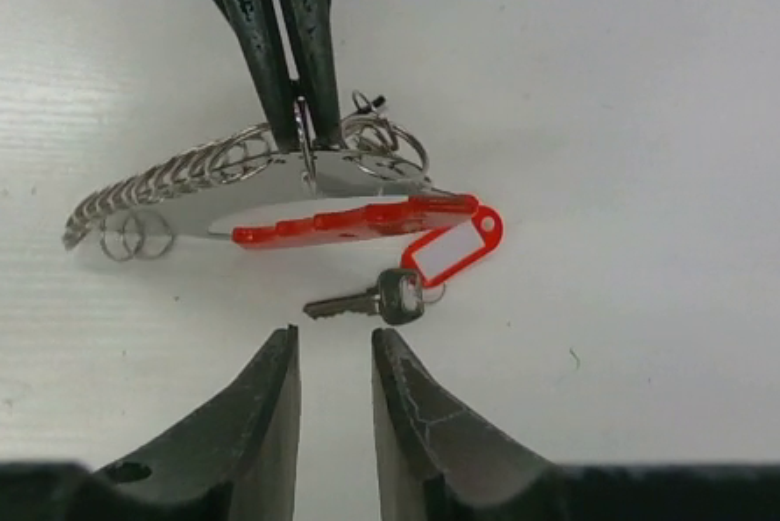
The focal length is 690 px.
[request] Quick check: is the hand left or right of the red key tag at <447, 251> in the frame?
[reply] Left
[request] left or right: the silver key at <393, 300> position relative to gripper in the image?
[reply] Right
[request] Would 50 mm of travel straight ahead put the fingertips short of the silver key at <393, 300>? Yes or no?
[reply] Yes
